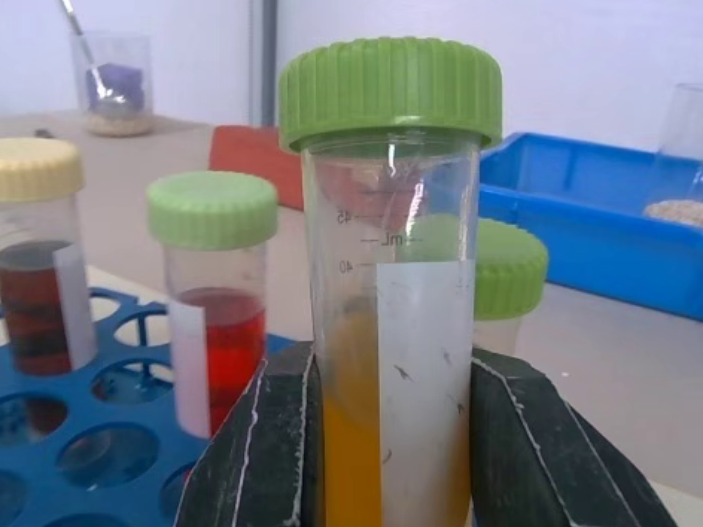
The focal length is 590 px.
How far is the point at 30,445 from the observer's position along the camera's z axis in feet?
0.535

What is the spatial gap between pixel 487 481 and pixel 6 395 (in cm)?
16.7

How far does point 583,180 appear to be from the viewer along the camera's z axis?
0.544 m

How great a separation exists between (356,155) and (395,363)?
0.093 feet

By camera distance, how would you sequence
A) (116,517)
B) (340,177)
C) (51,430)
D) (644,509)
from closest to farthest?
1. (644,509)
2. (340,177)
3. (116,517)
4. (51,430)

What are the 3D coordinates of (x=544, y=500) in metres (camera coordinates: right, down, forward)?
(0.020, 0.025, 0.061)

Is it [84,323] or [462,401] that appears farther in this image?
[84,323]

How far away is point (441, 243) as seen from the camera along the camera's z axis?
0.265 feet

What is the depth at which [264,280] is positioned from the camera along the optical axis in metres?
0.169

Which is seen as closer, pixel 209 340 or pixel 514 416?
pixel 514 416

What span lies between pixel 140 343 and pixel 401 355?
180 mm

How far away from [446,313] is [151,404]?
13.5 centimetres

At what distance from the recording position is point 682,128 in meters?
0.443

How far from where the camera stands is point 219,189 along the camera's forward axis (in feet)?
0.521

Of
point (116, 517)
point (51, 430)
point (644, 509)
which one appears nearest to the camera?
point (644, 509)

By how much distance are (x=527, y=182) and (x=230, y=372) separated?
0.462m

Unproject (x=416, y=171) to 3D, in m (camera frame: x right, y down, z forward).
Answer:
(0.008, -0.012, 0.078)

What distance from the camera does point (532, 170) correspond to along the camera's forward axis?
22.19 inches

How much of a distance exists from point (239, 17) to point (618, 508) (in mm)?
961

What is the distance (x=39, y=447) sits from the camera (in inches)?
6.40

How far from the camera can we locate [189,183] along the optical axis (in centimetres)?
16.3

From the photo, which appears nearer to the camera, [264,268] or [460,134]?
[460,134]

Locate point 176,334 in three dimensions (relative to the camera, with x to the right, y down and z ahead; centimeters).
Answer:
(-4.9, 2.0, 16.4)
